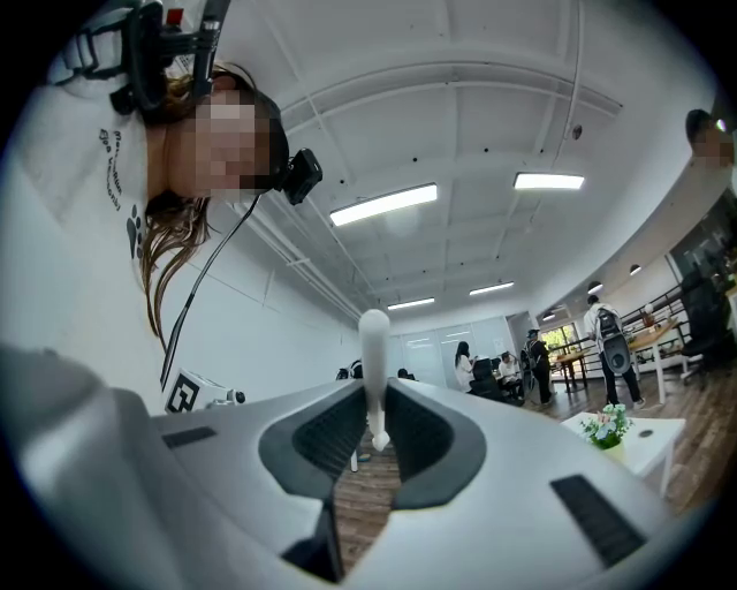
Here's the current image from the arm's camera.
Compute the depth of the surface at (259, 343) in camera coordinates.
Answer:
~2.09 meters
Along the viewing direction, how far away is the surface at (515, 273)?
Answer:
~4.89 meters
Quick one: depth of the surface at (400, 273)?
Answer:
~4.79 meters
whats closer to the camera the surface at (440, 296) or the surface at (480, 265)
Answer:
the surface at (480, 265)
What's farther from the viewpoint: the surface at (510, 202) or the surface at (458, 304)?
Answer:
the surface at (458, 304)
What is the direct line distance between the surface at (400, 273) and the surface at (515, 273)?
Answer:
~4.04 meters
